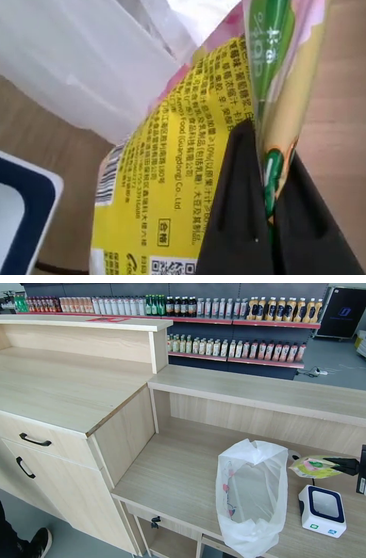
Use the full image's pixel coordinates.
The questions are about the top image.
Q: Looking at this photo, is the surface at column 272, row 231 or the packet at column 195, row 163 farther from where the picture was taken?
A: the packet at column 195, row 163
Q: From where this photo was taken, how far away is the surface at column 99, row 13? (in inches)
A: 7.9 in
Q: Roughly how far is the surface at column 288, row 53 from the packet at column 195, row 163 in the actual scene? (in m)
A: 0.053 m
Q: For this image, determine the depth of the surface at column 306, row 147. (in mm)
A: 380 mm
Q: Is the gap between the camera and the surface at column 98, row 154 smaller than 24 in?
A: yep
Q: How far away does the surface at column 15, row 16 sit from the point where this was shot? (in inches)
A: 8.3 in
